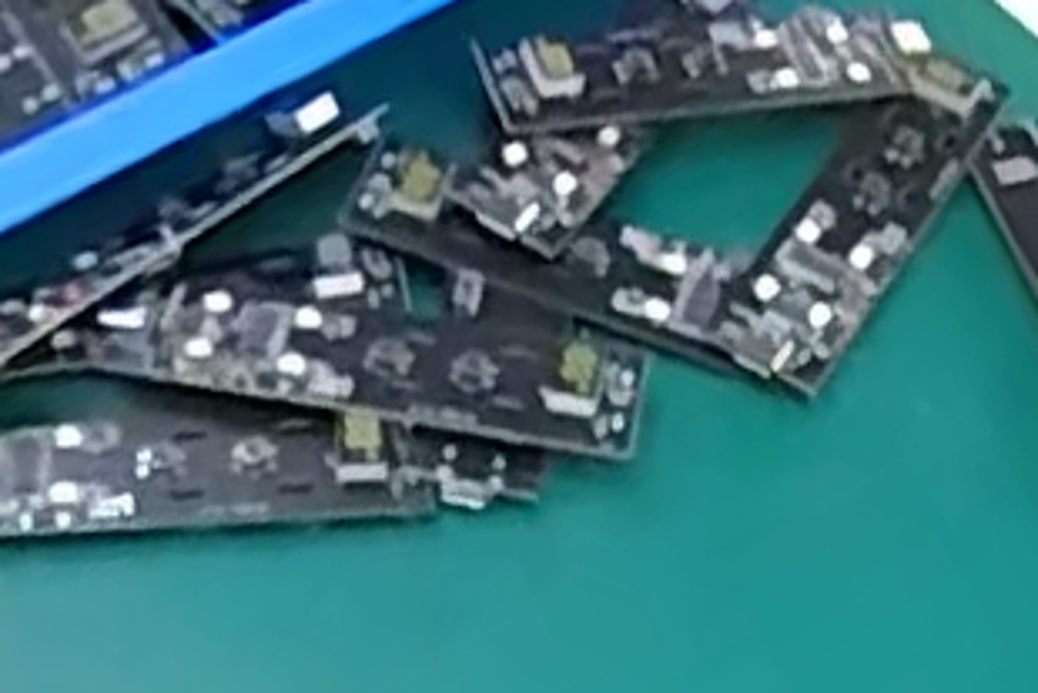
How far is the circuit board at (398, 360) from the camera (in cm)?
32.9
